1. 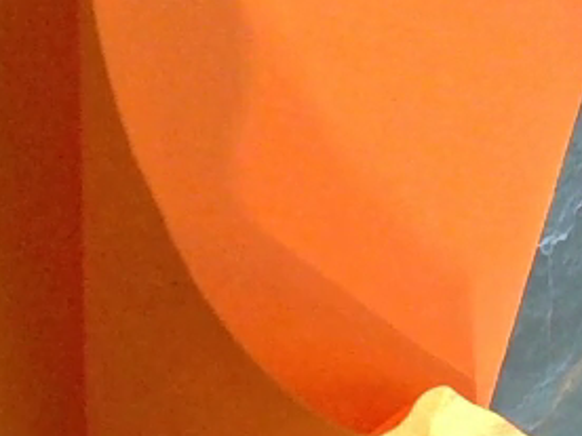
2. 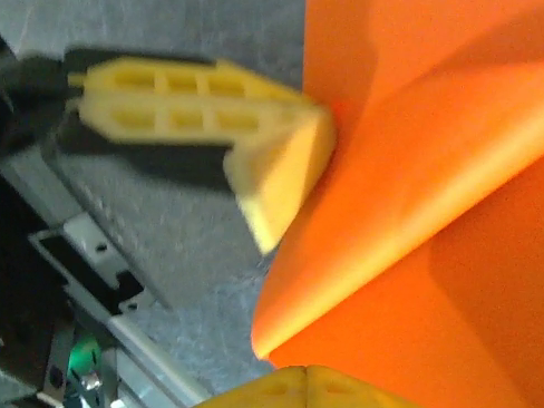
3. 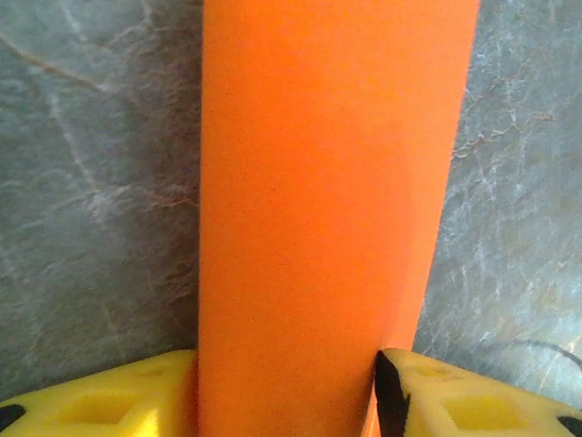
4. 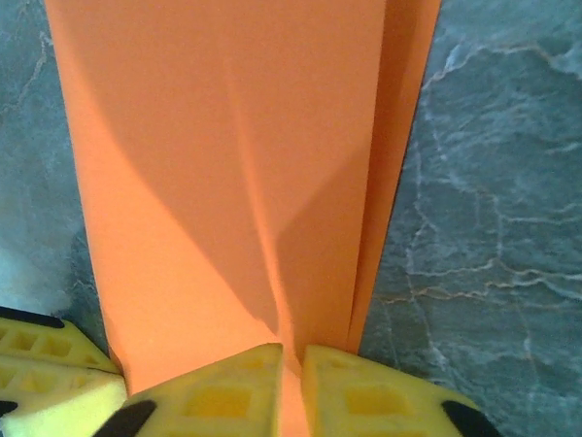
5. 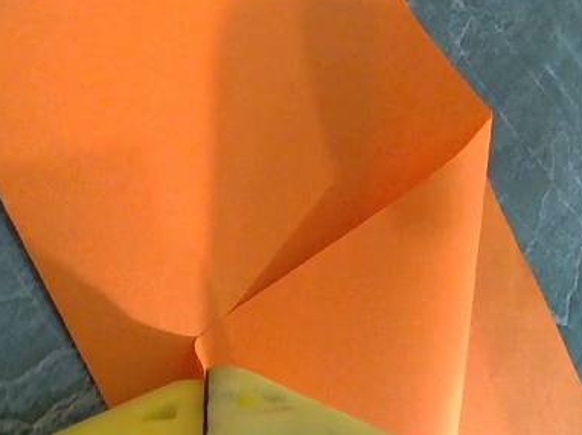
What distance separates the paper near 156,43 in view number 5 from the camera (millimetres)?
It's about 98 millimeters away.

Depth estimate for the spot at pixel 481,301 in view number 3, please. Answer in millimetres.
181 millimeters.

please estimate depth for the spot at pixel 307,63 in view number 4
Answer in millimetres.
I'd estimate 72 millimeters.

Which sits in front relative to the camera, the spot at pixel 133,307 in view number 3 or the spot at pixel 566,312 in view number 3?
Looks like the spot at pixel 133,307 in view number 3.

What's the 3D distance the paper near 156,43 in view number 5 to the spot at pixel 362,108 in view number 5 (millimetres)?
Roughly 46 millimeters in a straight line.

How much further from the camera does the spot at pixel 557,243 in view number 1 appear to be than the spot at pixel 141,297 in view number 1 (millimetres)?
That's about 63 millimeters.

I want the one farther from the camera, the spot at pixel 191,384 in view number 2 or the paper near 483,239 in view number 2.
I'd go with the spot at pixel 191,384 in view number 2.

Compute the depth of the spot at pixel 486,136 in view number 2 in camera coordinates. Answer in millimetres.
The depth is 80 millimeters.

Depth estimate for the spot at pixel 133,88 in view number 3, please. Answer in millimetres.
Close to 75 millimeters.

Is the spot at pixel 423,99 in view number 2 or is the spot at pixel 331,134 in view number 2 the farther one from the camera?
Farther: the spot at pixel 331,134 in view number 2

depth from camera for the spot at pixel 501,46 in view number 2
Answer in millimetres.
It's roughly 91 millimeters from the lens.

